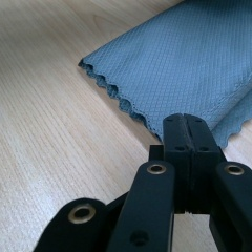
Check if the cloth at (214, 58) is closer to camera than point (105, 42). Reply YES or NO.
YES
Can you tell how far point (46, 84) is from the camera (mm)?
172mm
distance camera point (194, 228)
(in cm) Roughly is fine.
10cm
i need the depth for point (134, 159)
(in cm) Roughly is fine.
13cm
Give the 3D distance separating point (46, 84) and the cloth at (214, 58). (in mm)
124mm
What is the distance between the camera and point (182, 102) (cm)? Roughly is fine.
14cm
